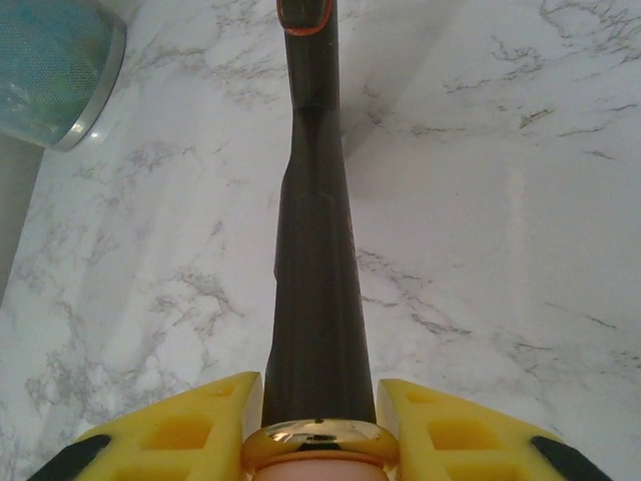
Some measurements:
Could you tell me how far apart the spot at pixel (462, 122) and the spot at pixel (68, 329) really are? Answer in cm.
43.3 centimeters
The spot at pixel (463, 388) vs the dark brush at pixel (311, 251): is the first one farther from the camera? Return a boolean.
True
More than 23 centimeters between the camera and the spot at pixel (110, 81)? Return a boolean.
True
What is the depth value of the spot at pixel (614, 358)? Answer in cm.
14.6 centimeters
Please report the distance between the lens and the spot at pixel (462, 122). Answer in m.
0.207 meters
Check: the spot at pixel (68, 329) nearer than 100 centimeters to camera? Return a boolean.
True
